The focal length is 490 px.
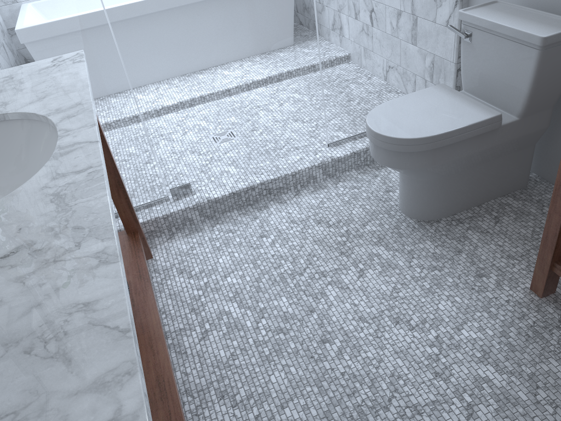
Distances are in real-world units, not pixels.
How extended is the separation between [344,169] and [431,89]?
0.59 metres

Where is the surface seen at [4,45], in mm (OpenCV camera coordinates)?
(-2792, -1663, 4908)

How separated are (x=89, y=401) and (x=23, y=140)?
3.26 ft

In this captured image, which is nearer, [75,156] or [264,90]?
[75,156]

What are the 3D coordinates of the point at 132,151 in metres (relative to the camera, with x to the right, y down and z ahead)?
(-1.29, -0.52, 4.25)

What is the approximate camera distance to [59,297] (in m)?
0.71

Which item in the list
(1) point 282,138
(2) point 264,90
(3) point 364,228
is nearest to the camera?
(3) point 364,228

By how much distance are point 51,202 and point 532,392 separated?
53.8 inches

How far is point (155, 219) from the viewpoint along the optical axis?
2.18 m

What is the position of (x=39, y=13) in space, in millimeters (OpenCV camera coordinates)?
(-2530, -2070, 5105)

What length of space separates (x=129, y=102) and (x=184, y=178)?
120cm

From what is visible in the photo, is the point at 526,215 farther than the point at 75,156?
Yes

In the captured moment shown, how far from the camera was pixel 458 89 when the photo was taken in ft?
8.28

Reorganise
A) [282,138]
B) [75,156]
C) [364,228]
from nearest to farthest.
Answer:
[75,156]
[364,228]
[282,138]

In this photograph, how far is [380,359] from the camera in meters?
1.56

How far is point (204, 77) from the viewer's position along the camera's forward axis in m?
4.73

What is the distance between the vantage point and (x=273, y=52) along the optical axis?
5.02m

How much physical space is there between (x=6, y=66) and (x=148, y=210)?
141 inches

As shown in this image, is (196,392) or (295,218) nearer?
(196,392)

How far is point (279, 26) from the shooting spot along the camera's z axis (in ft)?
16.4

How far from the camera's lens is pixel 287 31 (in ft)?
16.6

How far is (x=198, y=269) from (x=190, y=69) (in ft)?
10.8

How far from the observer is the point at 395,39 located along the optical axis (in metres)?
4.71
